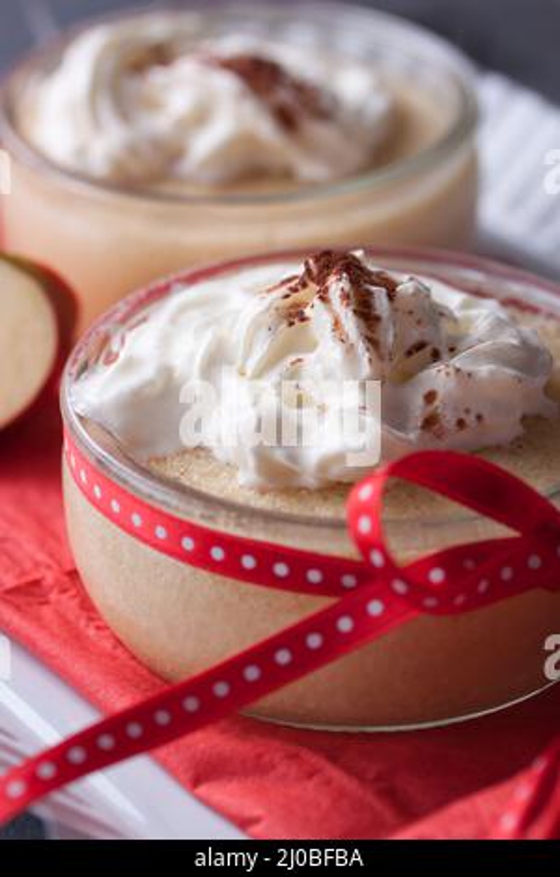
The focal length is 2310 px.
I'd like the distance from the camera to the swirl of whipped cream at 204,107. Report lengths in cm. The depth is 40.0 cm.
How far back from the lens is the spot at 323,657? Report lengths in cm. About 29.9 cm from the camera.
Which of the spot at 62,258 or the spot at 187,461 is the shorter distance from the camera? The spot at 187,461, by the look of it.
